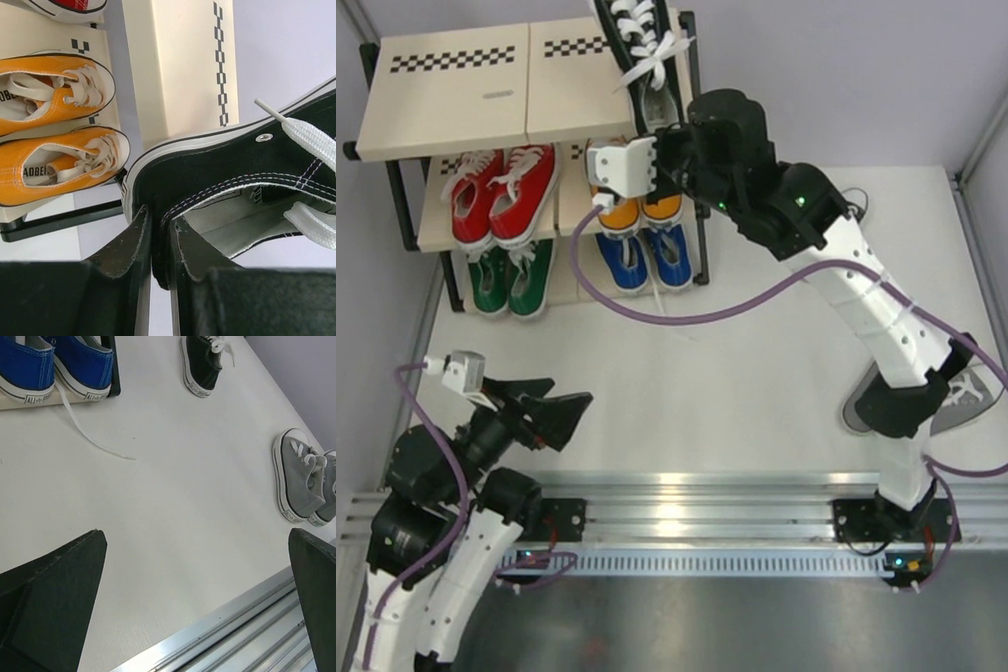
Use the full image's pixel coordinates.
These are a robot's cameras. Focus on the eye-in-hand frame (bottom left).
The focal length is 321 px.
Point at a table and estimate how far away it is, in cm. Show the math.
Location: (174, 504)
Edges: (49, 407), (190, 624)
Size in the image = √((190 - 49)² + (624 - 407)²) = 259 px
Physical size ≈ 36.3 cm
Depth = focal length × physical size / size in the image = 321 × 36.3 / 259 = 45.0 cm
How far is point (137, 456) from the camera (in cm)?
50.4
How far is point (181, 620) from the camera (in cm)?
40.2
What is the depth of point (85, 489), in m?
0.43
